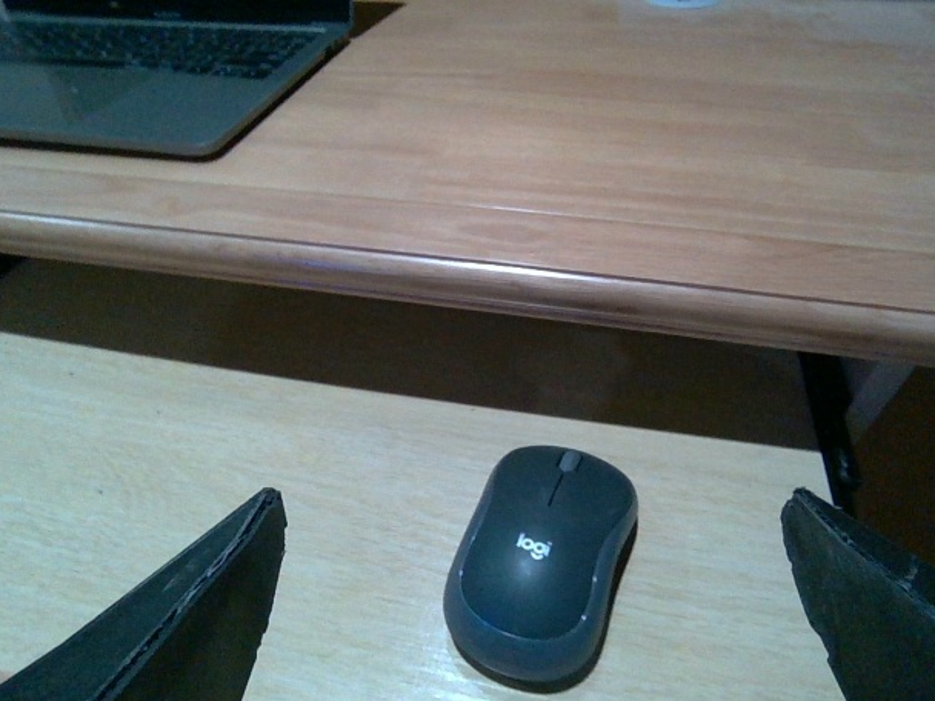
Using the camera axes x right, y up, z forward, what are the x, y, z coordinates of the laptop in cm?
(-19.8, 18.5, 37.5)

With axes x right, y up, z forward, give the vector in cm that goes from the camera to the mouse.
(1.9, -6.3, 20.3)

